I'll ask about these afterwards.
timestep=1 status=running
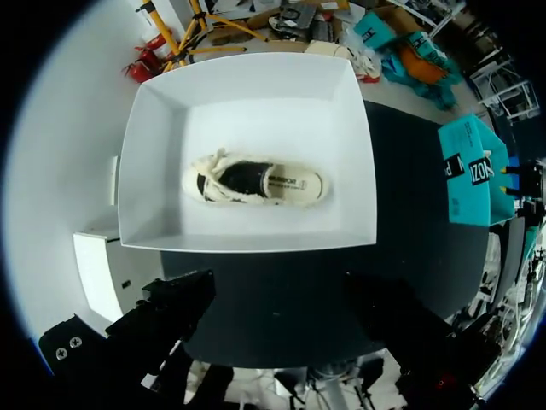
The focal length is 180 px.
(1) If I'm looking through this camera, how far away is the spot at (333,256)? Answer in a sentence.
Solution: I'd say 34.6 cm.
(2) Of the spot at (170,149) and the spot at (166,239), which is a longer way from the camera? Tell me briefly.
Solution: Probably the spot at (170,149).
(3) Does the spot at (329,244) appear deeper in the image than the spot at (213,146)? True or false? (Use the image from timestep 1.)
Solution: false
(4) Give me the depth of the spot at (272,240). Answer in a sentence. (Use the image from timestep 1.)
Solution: It's about 28.2 cm away.
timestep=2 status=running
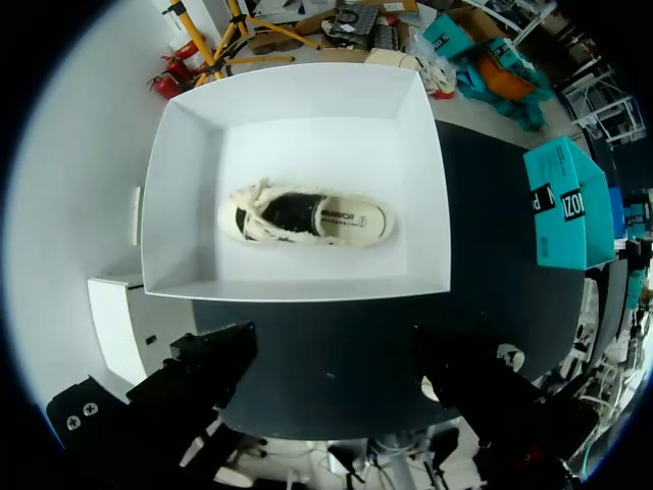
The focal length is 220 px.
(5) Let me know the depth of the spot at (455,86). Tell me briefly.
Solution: Looks like 111.7 cm.
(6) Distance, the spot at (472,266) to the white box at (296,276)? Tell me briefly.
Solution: Approximately 32.5 cm.
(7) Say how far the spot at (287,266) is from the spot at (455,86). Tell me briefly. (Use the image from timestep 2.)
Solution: About 185.7 cm.
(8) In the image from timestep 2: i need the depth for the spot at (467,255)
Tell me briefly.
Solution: 34.8 cm from the camera.
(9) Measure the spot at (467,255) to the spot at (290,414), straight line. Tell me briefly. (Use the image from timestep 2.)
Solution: approx 47.4 cm
